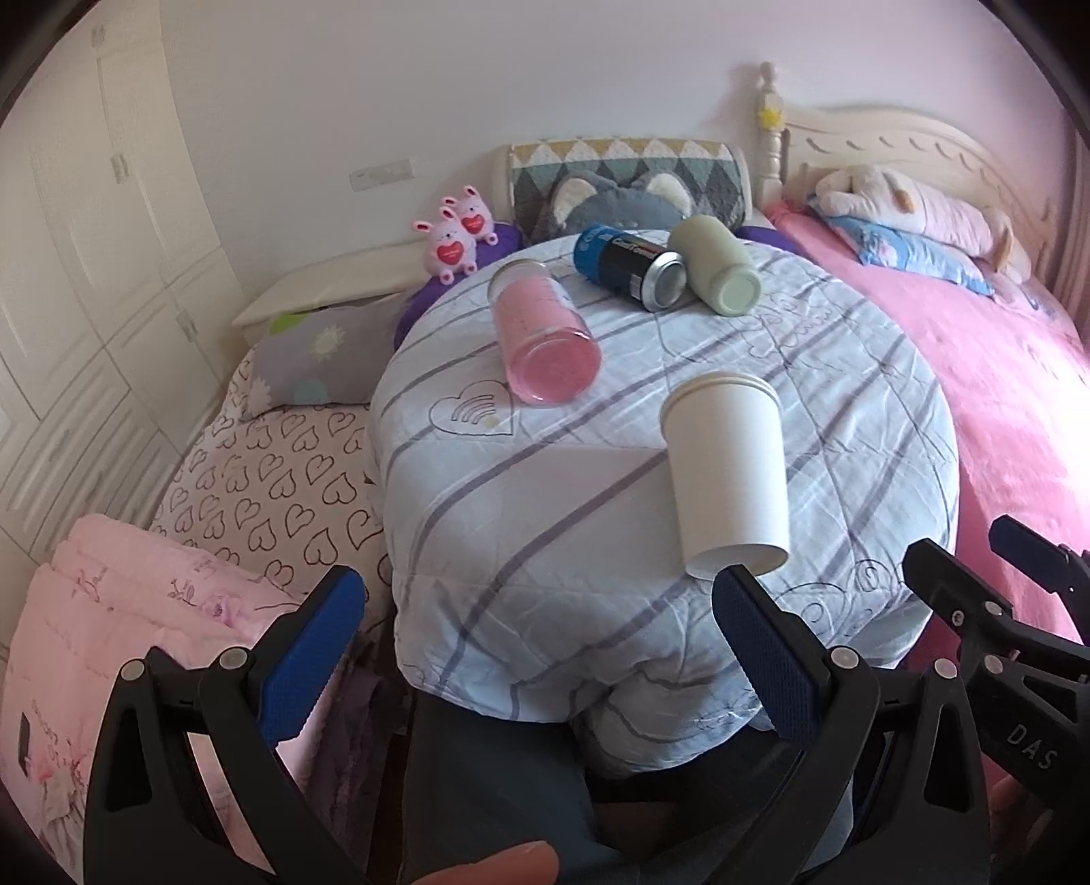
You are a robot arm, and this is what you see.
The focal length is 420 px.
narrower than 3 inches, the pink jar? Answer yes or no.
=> yes
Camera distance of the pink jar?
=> around 10.8 inches
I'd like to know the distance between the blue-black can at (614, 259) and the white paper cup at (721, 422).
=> around 9.8 inches
